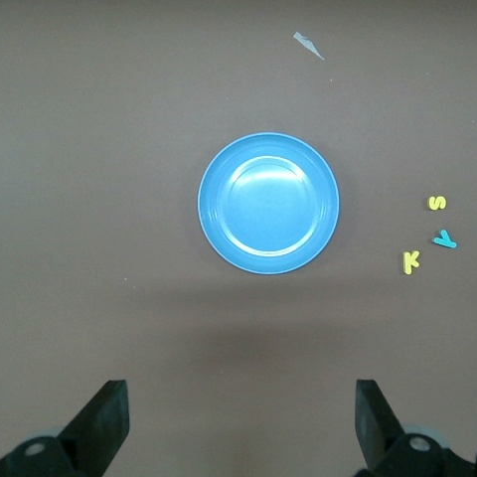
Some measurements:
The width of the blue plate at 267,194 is 19.7 cm.
